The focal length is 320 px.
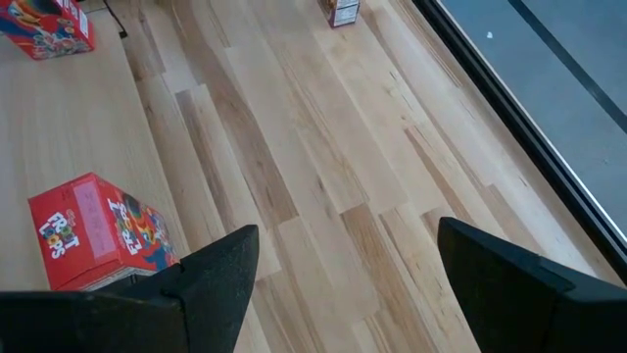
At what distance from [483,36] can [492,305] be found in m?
1.968

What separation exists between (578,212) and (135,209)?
508 millimetres

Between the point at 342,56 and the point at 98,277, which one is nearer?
the point at 98,277

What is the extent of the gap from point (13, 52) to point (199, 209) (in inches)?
12.33

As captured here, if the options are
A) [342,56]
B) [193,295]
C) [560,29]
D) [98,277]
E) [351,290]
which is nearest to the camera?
[193,295]

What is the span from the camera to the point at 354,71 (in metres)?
0.472

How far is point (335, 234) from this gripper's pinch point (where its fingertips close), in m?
0.280

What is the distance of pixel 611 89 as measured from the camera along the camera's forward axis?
1611mm

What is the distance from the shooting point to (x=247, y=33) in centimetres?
48.6

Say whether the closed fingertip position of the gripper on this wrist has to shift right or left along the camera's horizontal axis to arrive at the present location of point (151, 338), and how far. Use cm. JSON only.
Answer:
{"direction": "left", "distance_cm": 3.7}

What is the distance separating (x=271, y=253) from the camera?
1.222ft

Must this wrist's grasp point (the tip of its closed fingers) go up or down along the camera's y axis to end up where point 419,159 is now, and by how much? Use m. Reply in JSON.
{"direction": "up", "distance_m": 0.042}

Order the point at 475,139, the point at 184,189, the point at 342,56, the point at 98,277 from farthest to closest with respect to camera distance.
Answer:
the point at 342,56, the point at 475,139, the point at 184,189, the point at 98,277

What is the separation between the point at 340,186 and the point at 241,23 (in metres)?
0.306

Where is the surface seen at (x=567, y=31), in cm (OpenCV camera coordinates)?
(136.4, -80.0, 173.1)

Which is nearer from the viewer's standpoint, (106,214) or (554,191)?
(106,214)

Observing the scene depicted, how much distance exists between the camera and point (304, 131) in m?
0.431

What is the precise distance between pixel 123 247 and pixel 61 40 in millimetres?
324

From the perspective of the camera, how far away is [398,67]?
479mm

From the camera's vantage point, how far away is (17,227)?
0.327 metres

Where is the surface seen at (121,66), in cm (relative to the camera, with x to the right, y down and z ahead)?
(-25.5, -14.3, 40.6)

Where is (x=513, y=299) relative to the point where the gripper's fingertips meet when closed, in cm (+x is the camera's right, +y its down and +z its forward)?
(3.2, 0.8, -4.0)

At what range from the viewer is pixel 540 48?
167.6cm

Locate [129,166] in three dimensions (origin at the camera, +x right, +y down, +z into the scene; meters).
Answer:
(-0.217, -0.013, 0.360)

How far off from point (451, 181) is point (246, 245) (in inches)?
14.97

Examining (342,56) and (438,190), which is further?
(342,56)

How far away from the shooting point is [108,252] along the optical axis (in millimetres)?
203
